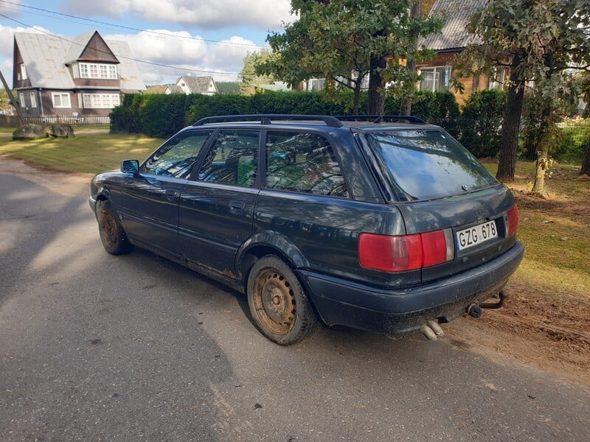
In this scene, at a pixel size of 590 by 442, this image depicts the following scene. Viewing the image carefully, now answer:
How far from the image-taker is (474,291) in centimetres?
326

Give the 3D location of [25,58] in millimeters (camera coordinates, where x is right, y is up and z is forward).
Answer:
(-29005, 17498, 51406)

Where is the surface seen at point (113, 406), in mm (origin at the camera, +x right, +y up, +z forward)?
(-1100, -1122, 2891)

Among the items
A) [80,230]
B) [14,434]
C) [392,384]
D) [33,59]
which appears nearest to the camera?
[14,434]

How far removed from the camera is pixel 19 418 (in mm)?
2770

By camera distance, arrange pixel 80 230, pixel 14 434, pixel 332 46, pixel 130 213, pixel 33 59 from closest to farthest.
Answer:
pixel 14 434, pixel 130 213, pixel 80 230, pixel 332 46, pixel 33 59

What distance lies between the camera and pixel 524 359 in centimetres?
347

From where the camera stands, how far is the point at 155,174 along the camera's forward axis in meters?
5.00

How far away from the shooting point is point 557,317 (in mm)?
4152

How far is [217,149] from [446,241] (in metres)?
2.24

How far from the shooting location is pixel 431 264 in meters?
3.02

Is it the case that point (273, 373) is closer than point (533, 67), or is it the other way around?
point (273, 373)

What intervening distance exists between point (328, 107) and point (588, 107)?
1110cm

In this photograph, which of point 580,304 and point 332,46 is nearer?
point 580,304

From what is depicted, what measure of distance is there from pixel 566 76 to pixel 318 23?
437 cm

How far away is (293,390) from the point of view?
3.08m

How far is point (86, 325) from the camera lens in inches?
158

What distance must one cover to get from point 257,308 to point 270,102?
58.8 ft

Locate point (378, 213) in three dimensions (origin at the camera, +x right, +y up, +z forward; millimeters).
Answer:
(522, 48, 2979)

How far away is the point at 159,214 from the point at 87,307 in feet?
3.58

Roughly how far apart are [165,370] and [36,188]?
966 centimetres

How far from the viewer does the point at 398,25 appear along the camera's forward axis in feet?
29.9
